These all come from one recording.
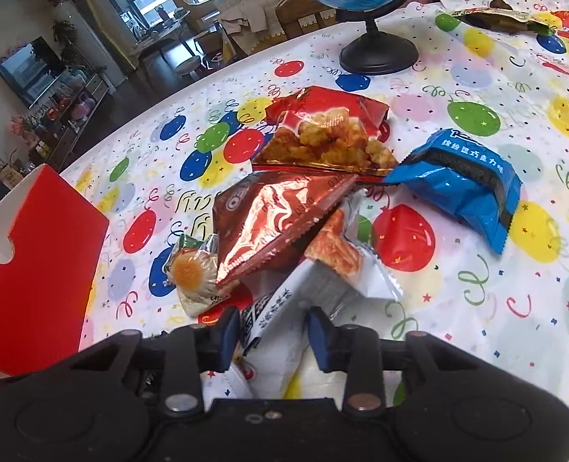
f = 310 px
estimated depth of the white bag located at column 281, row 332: 13.3 cm
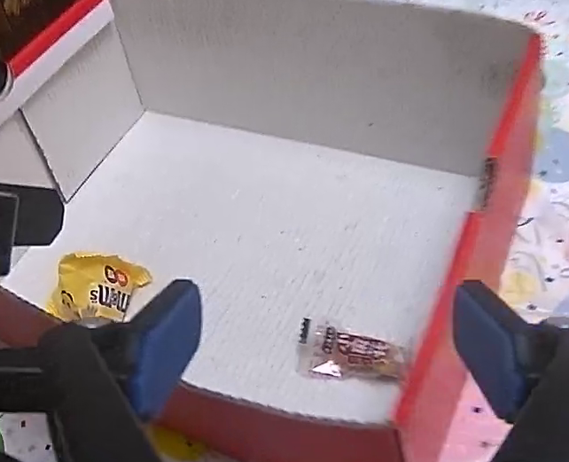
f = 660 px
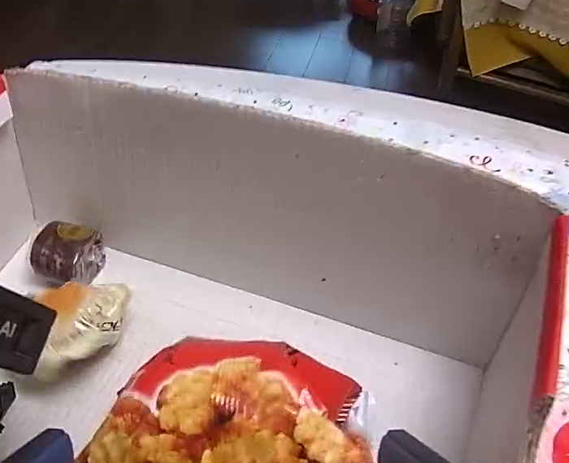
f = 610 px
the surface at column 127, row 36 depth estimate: 221.5 cm
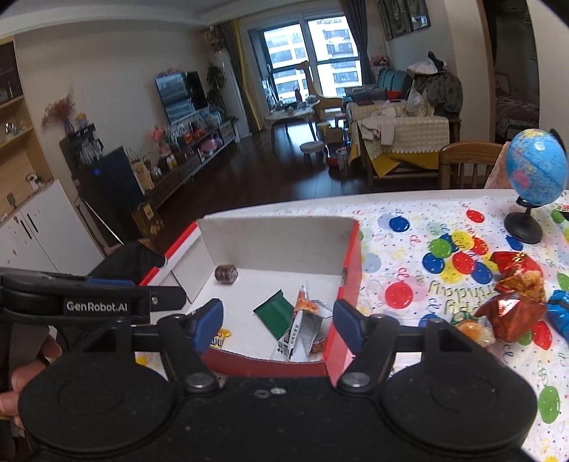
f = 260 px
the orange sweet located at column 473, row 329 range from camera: 24.0 cm
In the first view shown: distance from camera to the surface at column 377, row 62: 29.7 cm
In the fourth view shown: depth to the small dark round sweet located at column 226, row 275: 45.0 cm
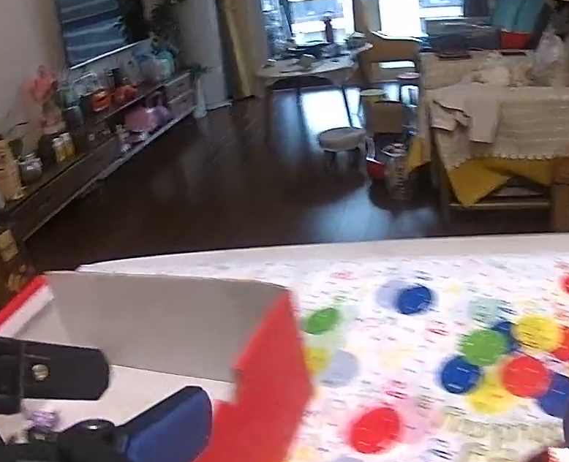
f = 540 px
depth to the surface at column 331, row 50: 376.3 cm
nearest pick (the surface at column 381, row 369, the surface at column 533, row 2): the surface at column 381, row 369
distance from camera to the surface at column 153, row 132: 386.3 cm
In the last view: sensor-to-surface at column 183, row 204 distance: 293.6 cm
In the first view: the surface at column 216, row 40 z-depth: 245.8 cm
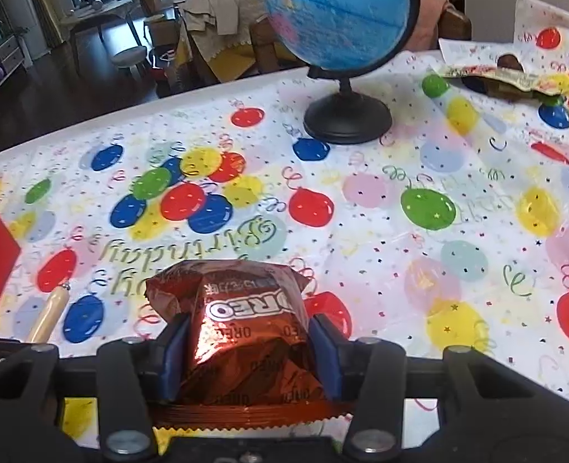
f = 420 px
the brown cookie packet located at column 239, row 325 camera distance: 12.4 cm
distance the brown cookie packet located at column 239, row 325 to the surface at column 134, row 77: 301.5 cm
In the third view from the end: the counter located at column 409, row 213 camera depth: 49.8 cm
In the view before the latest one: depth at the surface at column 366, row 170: 291.6 cm
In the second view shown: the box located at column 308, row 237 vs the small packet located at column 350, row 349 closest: the small packet
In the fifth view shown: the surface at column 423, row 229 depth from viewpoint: 220.0 cm
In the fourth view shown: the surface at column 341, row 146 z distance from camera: 268.2 cm
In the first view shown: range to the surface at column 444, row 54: 28.1 cm
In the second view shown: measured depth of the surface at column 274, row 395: 31.1 cm
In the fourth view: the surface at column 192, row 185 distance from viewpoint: 315.9 cm
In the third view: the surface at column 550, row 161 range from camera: 44.4 cm
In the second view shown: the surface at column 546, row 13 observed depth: 47.8 cm
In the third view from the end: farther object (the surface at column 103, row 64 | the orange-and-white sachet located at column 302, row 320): the surface at column 103, row 64
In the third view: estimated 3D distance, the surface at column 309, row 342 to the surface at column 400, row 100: 26.6 cm
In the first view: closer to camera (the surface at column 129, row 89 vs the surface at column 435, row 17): the surface at column 435, row 17
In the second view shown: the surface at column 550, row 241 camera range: 34.0 cm
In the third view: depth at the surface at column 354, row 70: 210.9 cm
